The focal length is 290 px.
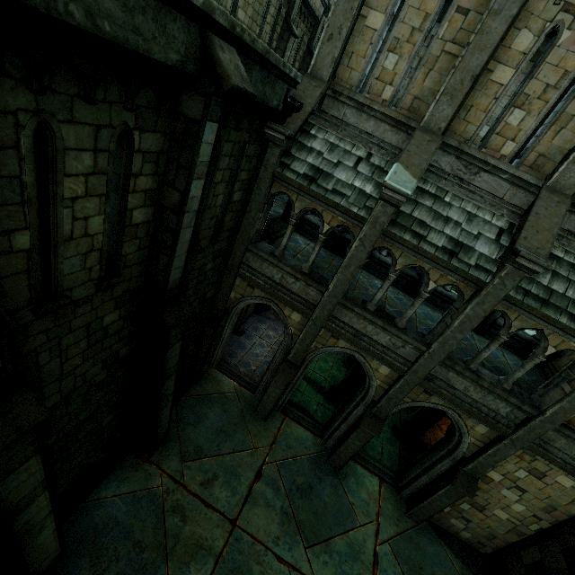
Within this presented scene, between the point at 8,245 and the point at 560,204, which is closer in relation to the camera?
the point at 8,245

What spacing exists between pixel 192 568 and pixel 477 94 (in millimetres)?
13267

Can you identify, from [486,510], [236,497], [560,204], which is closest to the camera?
[560,204]

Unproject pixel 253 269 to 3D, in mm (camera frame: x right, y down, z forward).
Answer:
(-1077, -560, 9188)

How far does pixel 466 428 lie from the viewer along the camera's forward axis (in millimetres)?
8688

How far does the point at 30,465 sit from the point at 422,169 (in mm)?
9255

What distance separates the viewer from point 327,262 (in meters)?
12.6

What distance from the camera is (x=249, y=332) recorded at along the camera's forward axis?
1485 cm

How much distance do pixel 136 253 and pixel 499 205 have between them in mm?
8441

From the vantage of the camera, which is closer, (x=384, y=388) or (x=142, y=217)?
(x=142, y=217)

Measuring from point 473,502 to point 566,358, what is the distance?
7.28 metres

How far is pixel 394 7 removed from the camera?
6684 mm

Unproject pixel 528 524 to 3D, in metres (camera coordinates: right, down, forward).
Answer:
(7.53, 7.39, 8.97)

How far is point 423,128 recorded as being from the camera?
7074 mm

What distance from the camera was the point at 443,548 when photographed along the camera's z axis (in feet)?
32.2

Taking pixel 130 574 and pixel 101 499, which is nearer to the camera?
pixel 130 574

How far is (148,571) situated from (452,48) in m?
14.0

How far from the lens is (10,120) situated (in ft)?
8.82

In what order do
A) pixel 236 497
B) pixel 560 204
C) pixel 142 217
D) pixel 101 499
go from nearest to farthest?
pixel 142 217 < pixel 560 204 < pixel 101 499 < pixel 236 497

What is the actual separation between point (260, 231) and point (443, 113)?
18.2 feet

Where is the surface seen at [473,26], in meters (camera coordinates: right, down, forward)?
(4.10, -5.74, 6.32)

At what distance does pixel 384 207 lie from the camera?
6.95 m

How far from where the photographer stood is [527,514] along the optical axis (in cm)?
884
